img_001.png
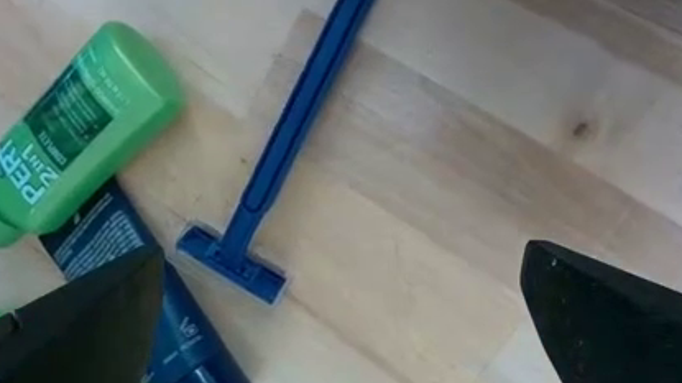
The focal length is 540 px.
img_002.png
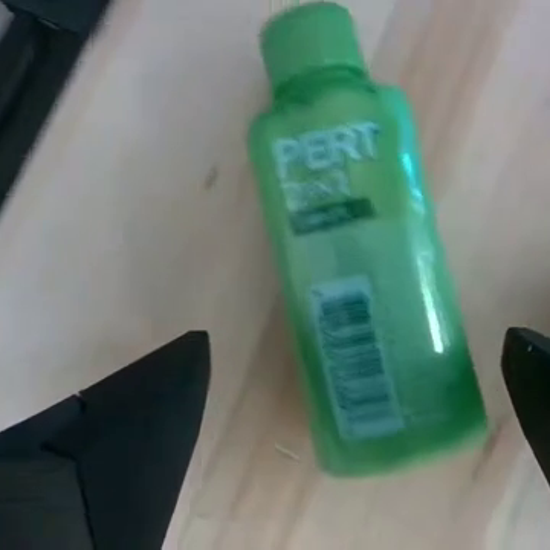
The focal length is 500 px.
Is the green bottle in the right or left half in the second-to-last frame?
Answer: left
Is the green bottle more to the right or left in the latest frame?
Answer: right
